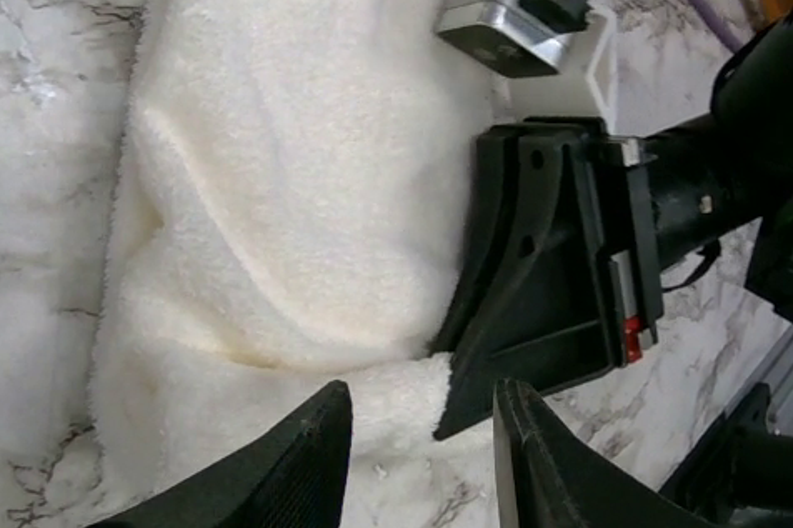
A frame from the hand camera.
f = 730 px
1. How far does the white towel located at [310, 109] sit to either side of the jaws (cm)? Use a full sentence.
The arm's lateral step to align the jaws with the white towel located at [310, 109] is 4.2 centimetres to the left.
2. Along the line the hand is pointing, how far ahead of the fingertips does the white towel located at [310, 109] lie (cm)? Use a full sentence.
The approach depth from the fingertips to the white towel located at [310, 109] is about 13.2 centimetres.
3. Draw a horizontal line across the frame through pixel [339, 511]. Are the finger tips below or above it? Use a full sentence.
The finger tips appear above pixel [339, 511] in the frame.
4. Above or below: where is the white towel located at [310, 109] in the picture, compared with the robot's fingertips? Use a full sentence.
The white towel located at [310, 109] appears above the robot's fingertips in the picture.
